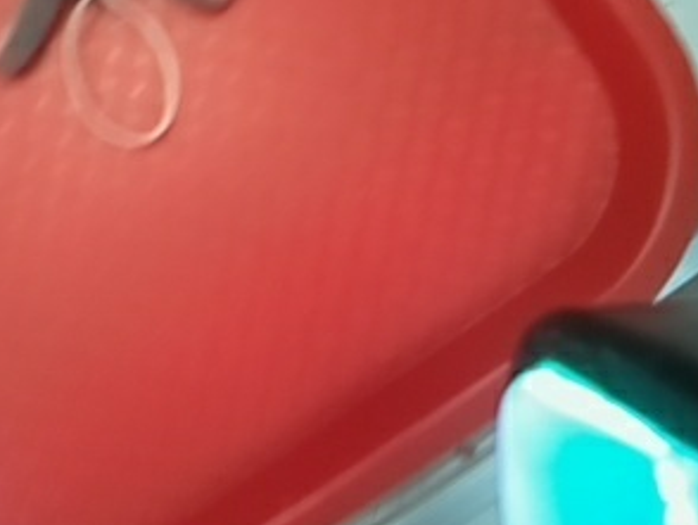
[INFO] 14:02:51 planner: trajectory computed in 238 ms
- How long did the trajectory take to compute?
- It took 238 ms to compute.
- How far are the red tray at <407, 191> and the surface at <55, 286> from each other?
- 9.6 centimetres
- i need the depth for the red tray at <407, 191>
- 21.1 centimetres
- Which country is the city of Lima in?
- Peru
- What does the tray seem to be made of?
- Hard plastic
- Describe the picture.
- A blurry close-up shows a red tray with a thin pale loop lying on it, and a black and bright cyan object at the lower right.
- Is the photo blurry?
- Yes, the photo is rather blurry.
